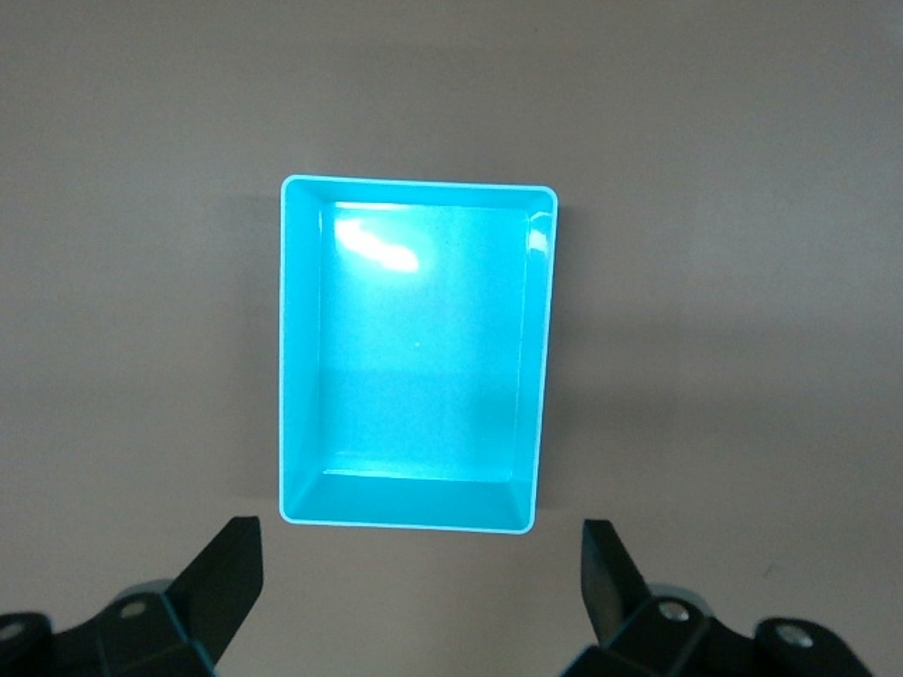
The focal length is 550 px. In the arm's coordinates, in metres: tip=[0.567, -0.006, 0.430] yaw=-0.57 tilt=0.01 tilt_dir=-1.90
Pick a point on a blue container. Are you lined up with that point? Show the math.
Blue container: at (418, 282)
Where the gripper would land: (445, 362)
Error right in the picture ≈ -0.028 m
Error up in the picture ≈ 0.086 m
Picture right, in the arm's axes = (cos(yaw), sin(yaw)) = (cos(-0.57), sin(-0.57)) = (0.842, -0.540)
Picture up, in the arm's axes = (-sin(yaw), cos(yaw)) = (0.540, 0.842)
Move = error right * picture right + error up * picture up = -0.028 * (0.842, -0.540) + 0.086 * (0.540, 0.842) = (0.023, 0.088) m
New position = tip + move = (0.567, -0.006) + (0.023, 0.088) = (0.590, 0.082) m
Length of the move = sqrt(0.023^2 + 0.088^2) = 0.091 m
Lined up (within 0.02 m)? 0.091 >= 0.02, so no
